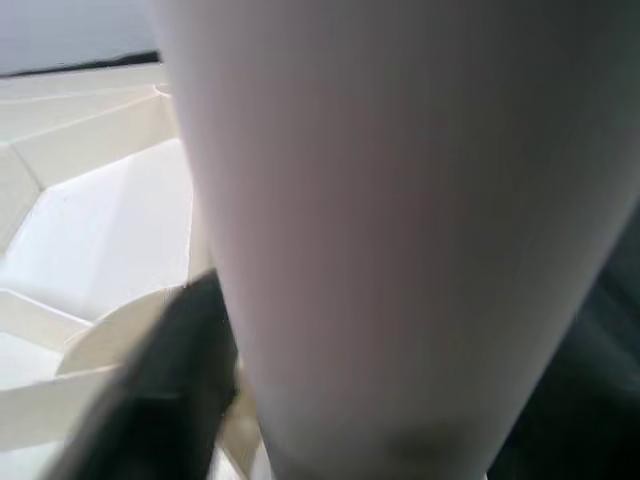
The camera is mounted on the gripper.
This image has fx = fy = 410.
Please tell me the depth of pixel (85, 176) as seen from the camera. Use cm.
Roughly 33.2 cm.
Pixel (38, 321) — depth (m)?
The depth is 0.209 m.
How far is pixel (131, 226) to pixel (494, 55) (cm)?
My estimate is 27.8 cm.
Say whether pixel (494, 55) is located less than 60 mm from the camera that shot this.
Yes
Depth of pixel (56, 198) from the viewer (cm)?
Pixel (56, 198) sits about 31.3 cm away.
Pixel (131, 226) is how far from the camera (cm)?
Close to 27.6 cm.
